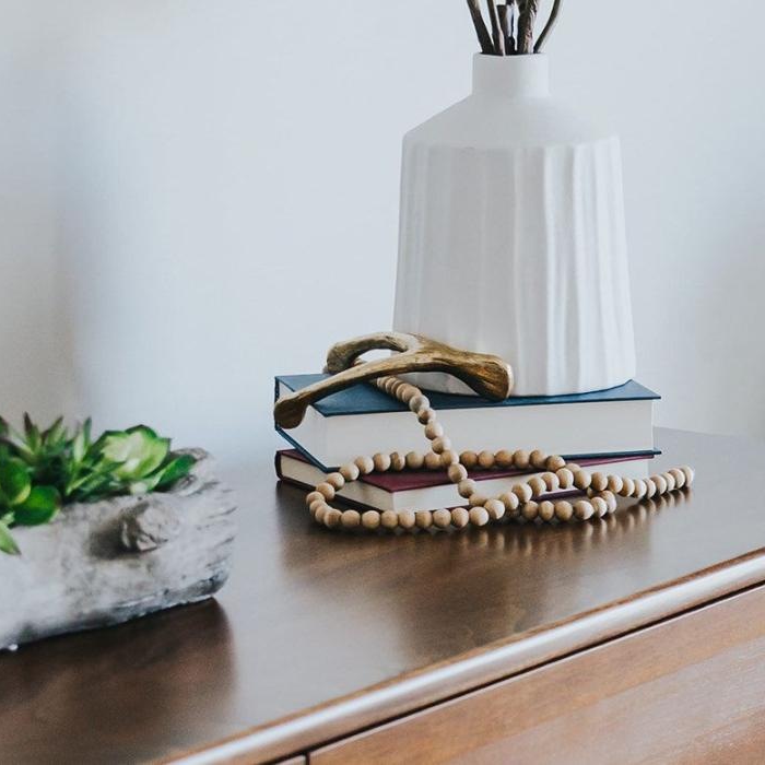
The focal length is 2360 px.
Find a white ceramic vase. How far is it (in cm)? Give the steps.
Location: (516, 236)
Edges: (481, 56), (548, 393)
Apparent size = √((548 - 481)² + (393 - 56)²) = 344 px
Physical size ≈ 21.8 cm
Depth = focal length × physical size / apparent size = 2360 × 21.8 / 344 = 149.6 cm
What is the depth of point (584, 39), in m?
1.831
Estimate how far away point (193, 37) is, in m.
1.555
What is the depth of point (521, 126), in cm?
148.9
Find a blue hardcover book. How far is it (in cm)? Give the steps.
Location: (471, 421)
Edges: (282, 433), (651, 421)
Apparent size = √((651 - 282)² + (433 - 421)²) = 369 px
Physical size ≈ 23.0 cm
Depth = focal length × physical size / apparent size = 2360 × 23.0 / 369 = 147.1 cm
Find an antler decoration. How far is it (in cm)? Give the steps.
Location: (398, 363)
Edges: (272, 405), (506, 363)
Apparent size = √((506 - 272)² + (405 - 363)²) = 238 px
Physical size ≈ 14.8 cm
Depth = focal length × physical size / apparent size = 2360 × 14.8 / 238 = 146.8 cm
